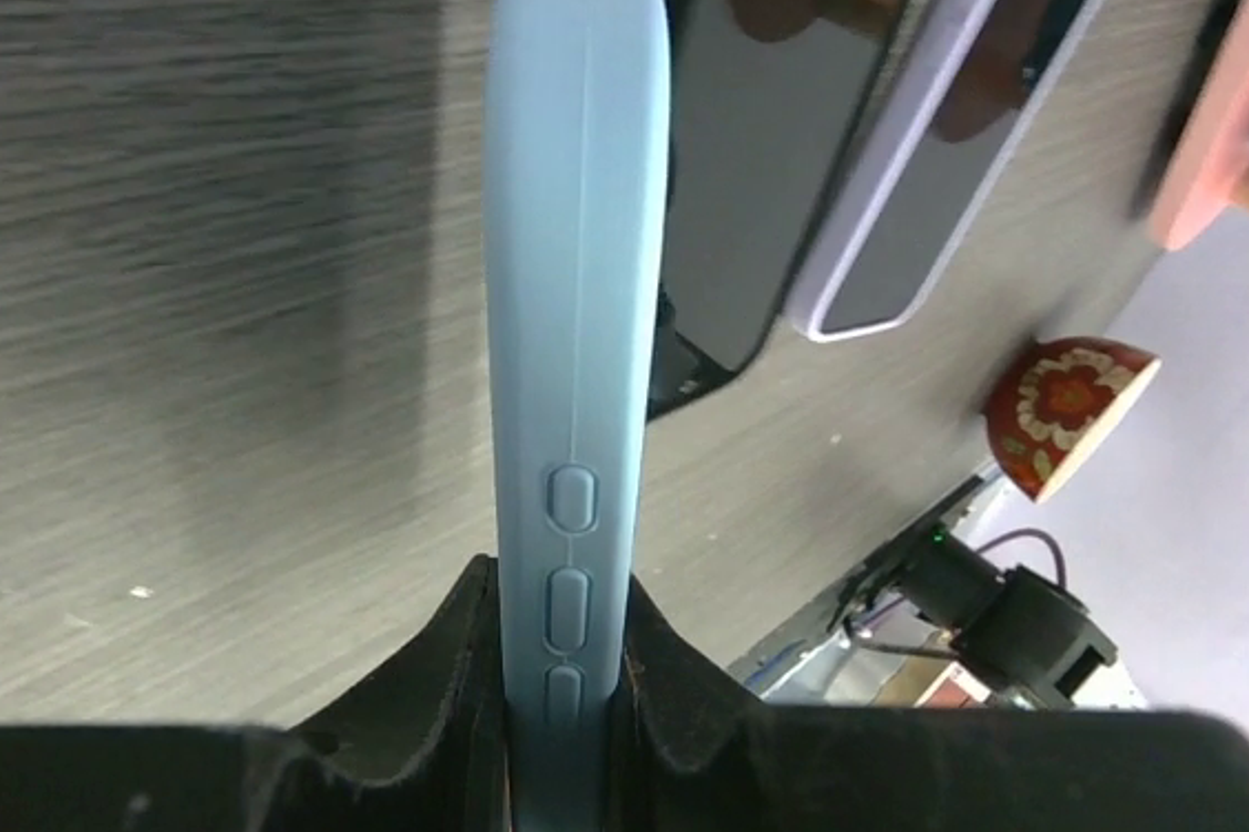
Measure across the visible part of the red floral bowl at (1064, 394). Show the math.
Physical size: about 10.0 cm
Edge pixels: (1001, 466), (1113, 340)
Size in pixels = sqrt((1113 - 1001)^2 + (466 - 340)^2) = 169 px
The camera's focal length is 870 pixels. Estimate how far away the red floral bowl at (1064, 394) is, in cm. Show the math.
Depth = focal length * physical size / size in pixels = 870 * 10.0 / 169 = 51.5 cm
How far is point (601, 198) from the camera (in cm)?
6.0
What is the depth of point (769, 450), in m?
0.339
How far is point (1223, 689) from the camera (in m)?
0.842
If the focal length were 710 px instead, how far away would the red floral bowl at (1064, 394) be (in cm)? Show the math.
Depth = focal length * physical size / size in pixels = 710 * 10.0 / 169 = 42.0 cm
